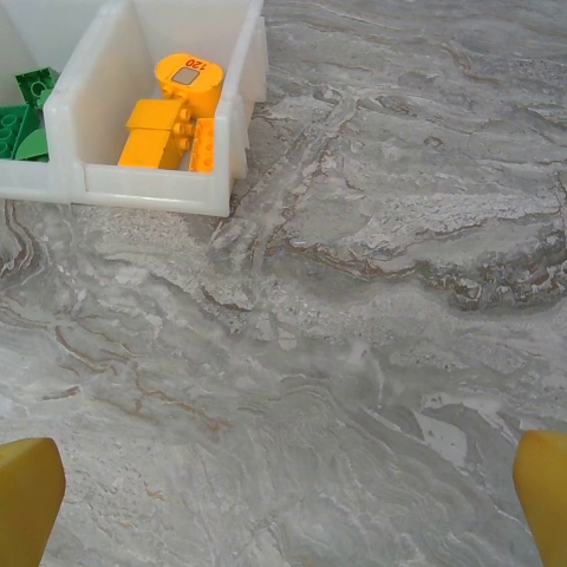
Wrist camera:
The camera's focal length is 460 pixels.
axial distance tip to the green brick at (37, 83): 37 centimeters.
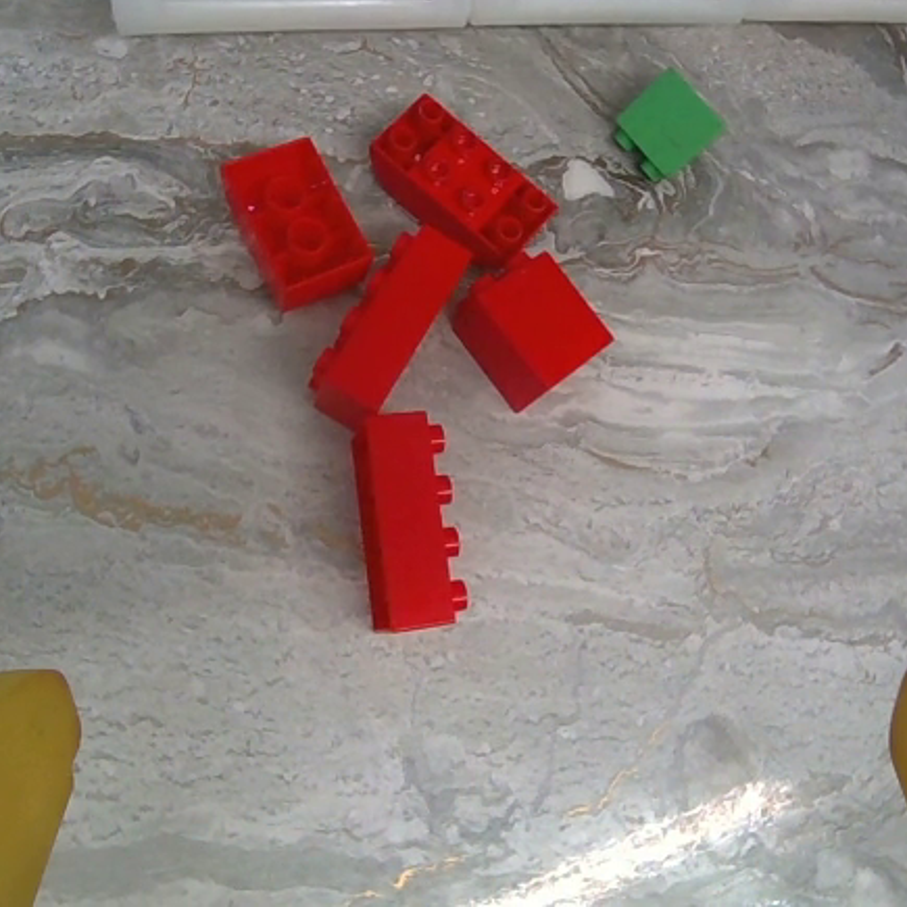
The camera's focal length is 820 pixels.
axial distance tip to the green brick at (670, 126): 27 centimeters.
